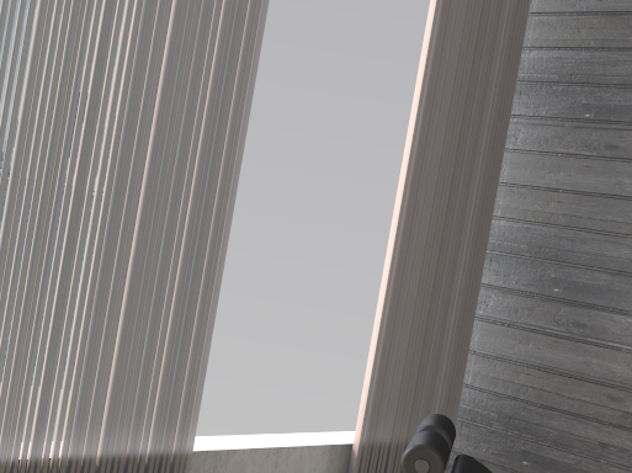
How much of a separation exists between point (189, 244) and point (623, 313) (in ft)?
4.82

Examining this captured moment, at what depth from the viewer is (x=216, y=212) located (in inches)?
145

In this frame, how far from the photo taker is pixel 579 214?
3.86 m

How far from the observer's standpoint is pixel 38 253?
3143 mm

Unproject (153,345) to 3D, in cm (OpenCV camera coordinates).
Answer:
(-53, 36, 354)

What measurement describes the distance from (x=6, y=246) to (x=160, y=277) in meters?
0.60

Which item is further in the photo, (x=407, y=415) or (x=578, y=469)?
(x=407, y=415)

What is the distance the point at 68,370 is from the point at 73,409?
0.12 metres

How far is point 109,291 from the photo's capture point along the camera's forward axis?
3.36 metres

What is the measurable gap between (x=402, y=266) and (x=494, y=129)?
84cm

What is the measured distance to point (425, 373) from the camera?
15.5ft

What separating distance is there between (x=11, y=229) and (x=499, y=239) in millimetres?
1819

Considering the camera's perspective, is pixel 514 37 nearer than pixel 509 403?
No

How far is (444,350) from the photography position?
4.80 metres

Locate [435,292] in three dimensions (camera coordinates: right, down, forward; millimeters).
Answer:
(505, 239, 4682)

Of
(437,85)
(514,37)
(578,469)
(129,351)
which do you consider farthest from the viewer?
(514,37)

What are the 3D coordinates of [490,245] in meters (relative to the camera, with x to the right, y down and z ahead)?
(0.64, 0.03, 4.08)

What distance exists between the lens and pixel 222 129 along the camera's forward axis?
3651 millimetres

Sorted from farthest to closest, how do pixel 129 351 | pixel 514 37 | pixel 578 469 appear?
1. pixel 514 37
2. pixel 578 469
3. pixel 129 351

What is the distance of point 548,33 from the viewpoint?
4021mm

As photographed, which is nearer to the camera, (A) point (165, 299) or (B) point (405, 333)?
(A) point (165, 299)

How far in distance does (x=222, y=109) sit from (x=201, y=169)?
216mm

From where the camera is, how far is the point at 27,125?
3.06 metres
